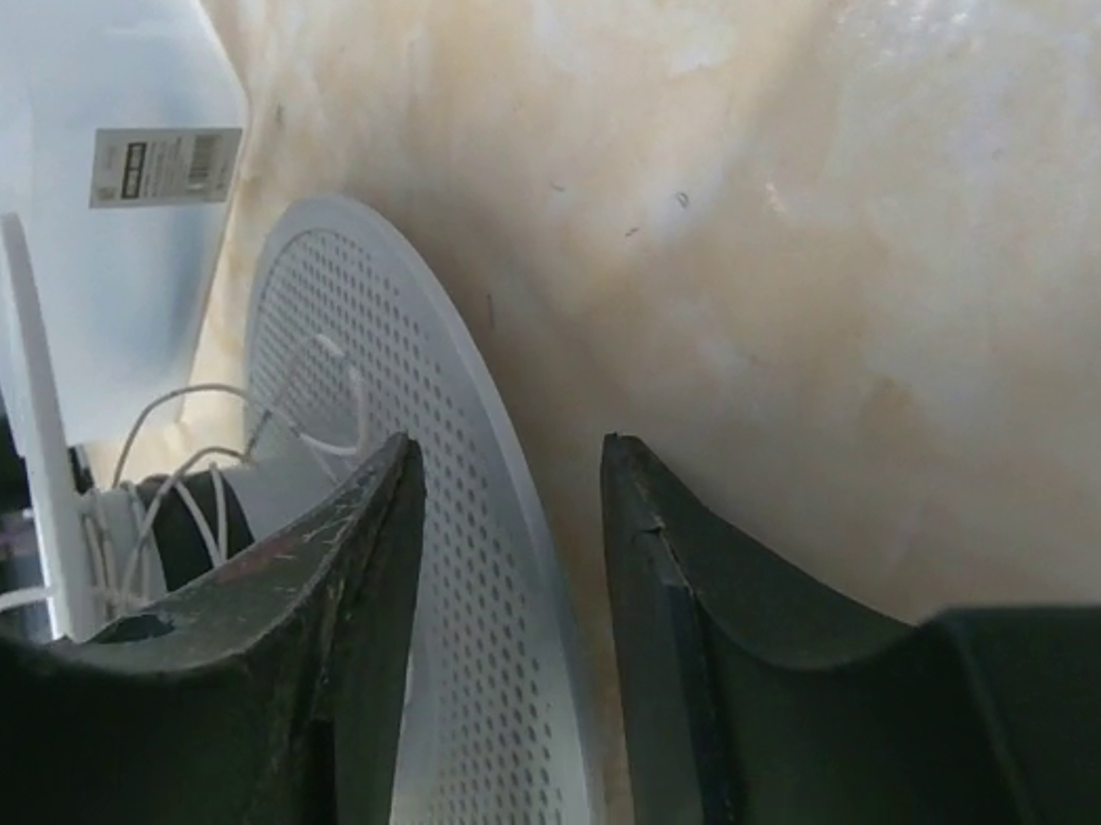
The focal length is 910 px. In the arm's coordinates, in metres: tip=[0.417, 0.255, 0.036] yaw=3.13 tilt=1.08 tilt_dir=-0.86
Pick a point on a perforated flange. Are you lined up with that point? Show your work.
Perforated flange: at (493, 741)
Going straight down, the gripper lands at: (517, 451)
Gap right in the image ≈ -0.008 m
Gap up in the image ≈ -0.056 m
Image right, in the arm's axes = (cos(yaw), sin(yaw)) = (cos(3.13), sin(3.13)) = (-1.000, 0.012)
Image up, in the arm's axes = (-sin(yaw), cos(yaw)) = (-0.012, -1.000)
Move = gap right · image right + gap up · image up = -0.008 · (-1.000, 0.012) + (-0.056) · (-0.012, -1.000) = (0.009, 0.056) m
Goal = tip + move = (0.417, 0.255) + (0.009, 0.056) = (0.426, 0.311) m
Distance to move = √(0.009² + 0.056²) = 0.057 m
Lined up (within 0.02 m)? 0.057 ≥ 0.02, so no
